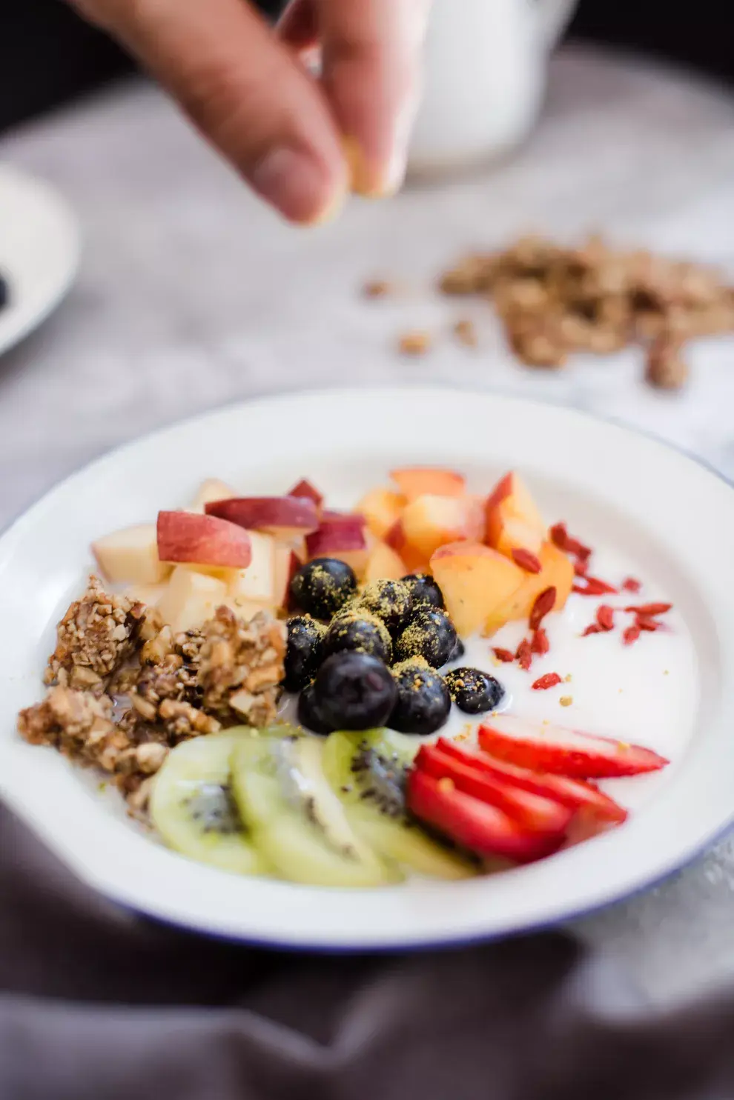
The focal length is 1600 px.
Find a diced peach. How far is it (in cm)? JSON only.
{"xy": [473, 582], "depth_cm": 34.5}
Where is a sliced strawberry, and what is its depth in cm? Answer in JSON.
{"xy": [540, 784], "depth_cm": 29.7}
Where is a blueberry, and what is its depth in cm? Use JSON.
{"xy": [354, 691], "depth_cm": 30.6}
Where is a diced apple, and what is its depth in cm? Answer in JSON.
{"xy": [270, 514], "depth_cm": 36.1}
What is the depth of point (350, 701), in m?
0.306
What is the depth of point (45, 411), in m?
0.441
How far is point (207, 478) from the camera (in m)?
0.393
